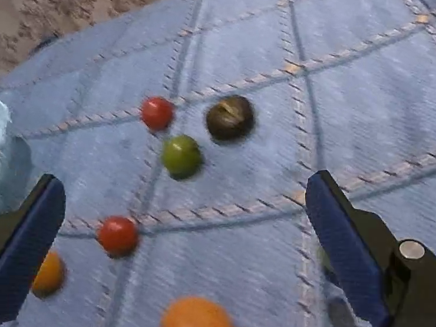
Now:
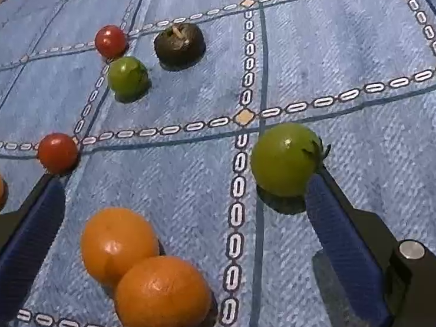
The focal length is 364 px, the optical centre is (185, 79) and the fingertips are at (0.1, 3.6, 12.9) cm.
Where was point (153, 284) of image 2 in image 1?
out of view
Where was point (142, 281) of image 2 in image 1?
out of view
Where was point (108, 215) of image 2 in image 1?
[187, 305]
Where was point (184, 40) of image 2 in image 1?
[236, 116]
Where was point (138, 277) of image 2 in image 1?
out of view
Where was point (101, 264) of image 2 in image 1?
out of view
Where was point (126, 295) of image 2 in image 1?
out of view
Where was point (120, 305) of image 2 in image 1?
out of view
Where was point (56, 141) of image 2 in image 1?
[117, 225]
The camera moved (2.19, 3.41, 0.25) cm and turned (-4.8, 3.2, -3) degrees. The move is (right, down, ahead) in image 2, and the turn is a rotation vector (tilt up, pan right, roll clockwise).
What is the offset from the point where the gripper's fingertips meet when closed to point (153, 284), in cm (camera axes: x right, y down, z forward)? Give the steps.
In image 1: out of view, so can't triangulate
Depth ≈ 11.8 cm
Right of the camera ≈ -1.2 cm
Down from the camera ≈ 7.5 cm
From the fingertips = (right, down, depth) - fingertips = (-1.2, 7.5, 11.8) - (0.1, 3.6, 12.9) = (-1.3, 3.9, -1.1) cm
Would the fingertips close on that exact spot? no
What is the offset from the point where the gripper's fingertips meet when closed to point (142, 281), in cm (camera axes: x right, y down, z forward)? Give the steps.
In image 1: out of view, so can't triangulate
Depth ≈ 12.0 cm
Right of the camera ≈ -1.6 cm
Down from the camera ≈ 7.5 cm
From the fingertips = (right, down, depth) - fingertips = (-1.6, 7.5, 12.0) - (0.1, 3.6, 12.9) = (-1.7, 3.9, -0.9) cm
Would the fingertips close on that exact spot? no
